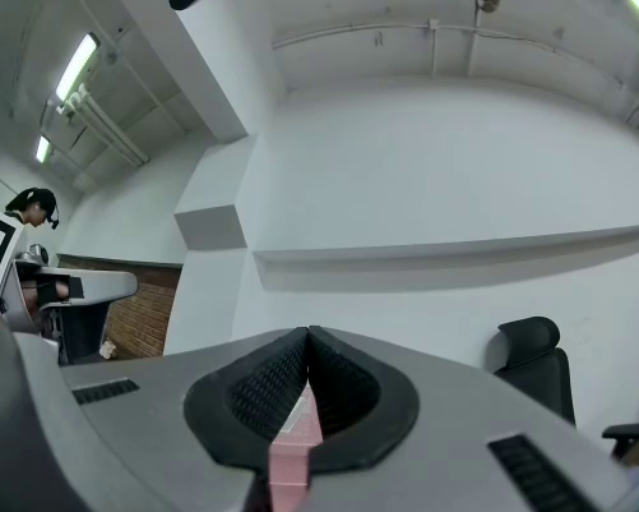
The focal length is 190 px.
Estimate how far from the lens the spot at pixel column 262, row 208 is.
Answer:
It's 36.4 in away.
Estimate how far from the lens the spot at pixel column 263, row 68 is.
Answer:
It's 40.4 in away.
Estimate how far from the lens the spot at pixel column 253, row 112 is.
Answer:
It's 37.8 in away.
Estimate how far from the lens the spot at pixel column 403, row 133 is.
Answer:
It's 36.5 in away.
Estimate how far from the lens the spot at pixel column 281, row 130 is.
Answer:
It's 46.7 in away.
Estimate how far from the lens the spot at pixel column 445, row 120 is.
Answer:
It's 35.5 in away.
